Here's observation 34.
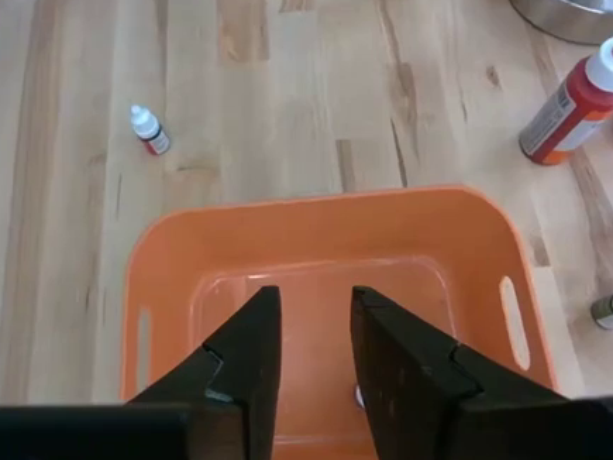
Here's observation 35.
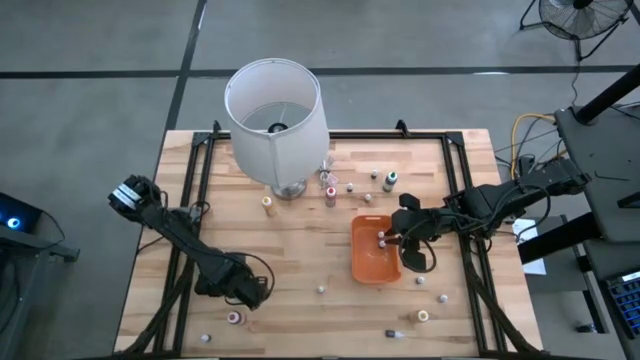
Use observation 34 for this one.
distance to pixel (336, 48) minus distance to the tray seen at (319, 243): 90 mm
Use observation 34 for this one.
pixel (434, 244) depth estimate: 295 mm
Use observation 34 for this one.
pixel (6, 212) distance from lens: 335 mm
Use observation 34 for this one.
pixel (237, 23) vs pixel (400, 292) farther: Pixel (237, 23)
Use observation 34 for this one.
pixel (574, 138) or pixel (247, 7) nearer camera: Pixel (574, 138)
